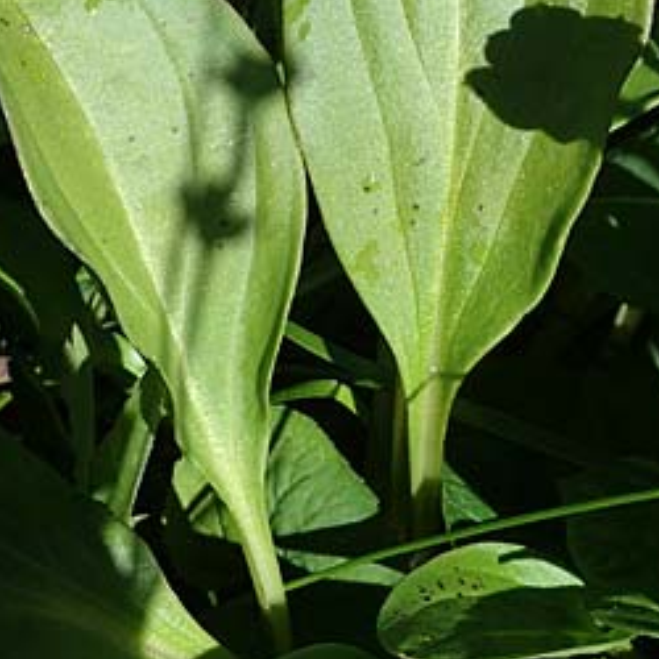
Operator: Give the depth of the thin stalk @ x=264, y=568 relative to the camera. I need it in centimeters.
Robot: 52.1
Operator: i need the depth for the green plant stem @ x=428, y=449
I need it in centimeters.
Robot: 53.9
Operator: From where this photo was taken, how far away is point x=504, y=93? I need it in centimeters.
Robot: 53.5
